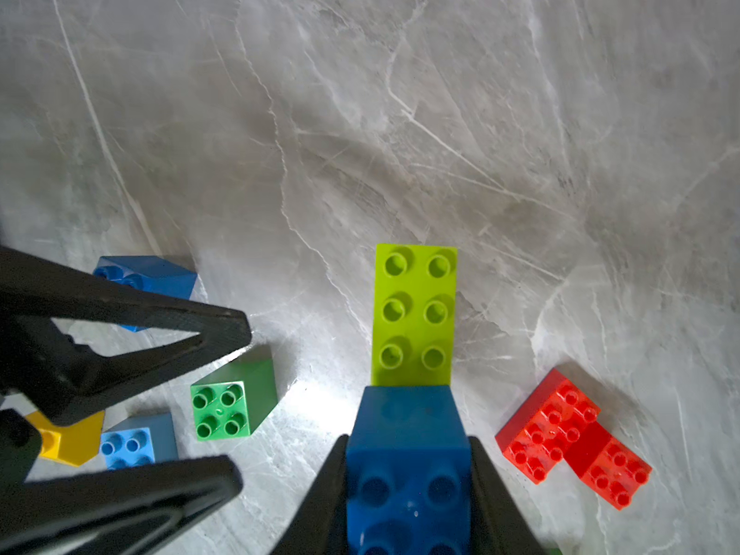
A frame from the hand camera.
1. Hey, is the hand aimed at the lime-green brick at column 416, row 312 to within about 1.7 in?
Yes
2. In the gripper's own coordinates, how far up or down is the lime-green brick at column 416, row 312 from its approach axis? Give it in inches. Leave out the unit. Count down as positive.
-0.9
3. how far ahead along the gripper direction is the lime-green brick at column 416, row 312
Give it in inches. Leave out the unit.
1.5
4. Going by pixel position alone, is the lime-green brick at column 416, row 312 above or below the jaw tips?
Above
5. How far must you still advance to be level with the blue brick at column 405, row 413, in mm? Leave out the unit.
6
